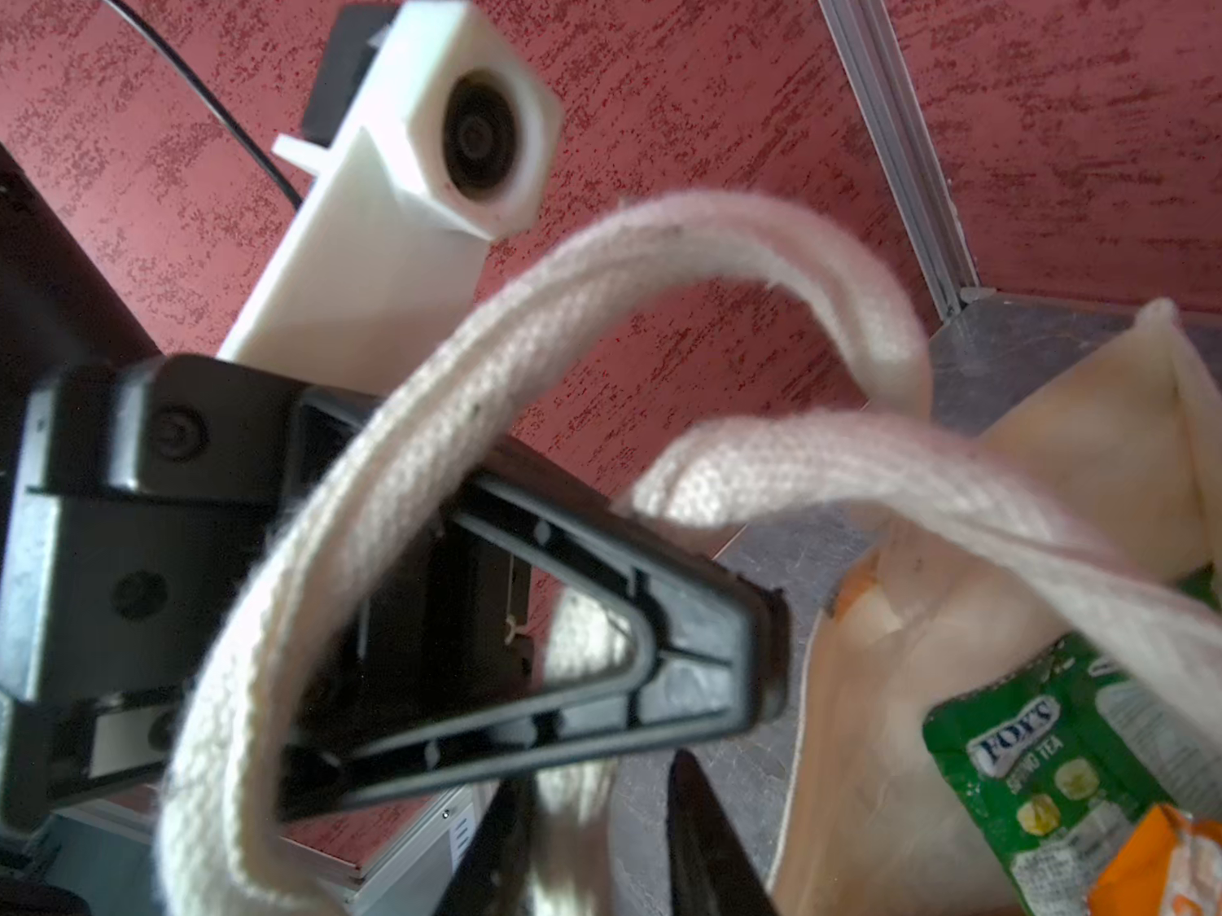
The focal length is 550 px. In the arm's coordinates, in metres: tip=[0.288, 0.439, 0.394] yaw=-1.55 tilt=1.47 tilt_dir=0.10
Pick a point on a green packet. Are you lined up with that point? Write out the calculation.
Green packet: pixel (1062, 747)
Where the gripper would land, going straight down: (588, 788)
Gap right in the picture ≈ 0.080 m
Gap up in the picture ≈ 0.070 m
Picture right, in the arm's axes = (cos(yaw), sin(yaw)) = (cos(-1.55), sin(-1.55)) = (0.021, -1.000)
Picture up, in the arm's axes = (-sin(yaw), cos(yaw)) = (1.000, 0.021)
Move = gap right × picture right + gap up × picture up = 0.080 × (0.021, -1.000) + 0.070 × (1.000, 0.021) = (0.072, -0.079) m
New position = tip + move = (0.288, 0.439) + (0.072, -0.079) = (0.360, 0.360) m
Distance to move = √(0.072² + (-0.079)²) = 0.107 m
Lined up (within 0.02 m)? 0.107 ≥ 0.02, so no
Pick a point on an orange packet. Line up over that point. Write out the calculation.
Orange packet: pixel (1214, 900)
Where the gripper would land, going straight down: (588, 788)
Gap right in the picture ≈ 0.087 m
Gap up in the picture ≈ 0.013 m (as if seen from straight overhead; perspective puts the point's pixel below the landing spot)
Picture right, in the arm's axes = (cos(yaw), sin(yaw)) = (cos(-1.55), sin(-1.55)) = (0.021, -1.000)
Picture up, in the arm's axes = (-sin(yaw), cos(yaw)) = (1.000, 0.021)
Move = gap right × picture right + gap up × picture up = 0.087 × (0.021, -1.000) + 0.013 × (1.000, 0.021) = (0.015, -0.087) m
New position = tip + move = (0.288, 0.439) + (0.015, -0.087) = (0.303, 0.352) m
Distance to move = √(0.015² + (-0.087)²) = 0.088 m
Lined up before the move (within 0.02 m)? 0.088 ≥ 0.02, so no
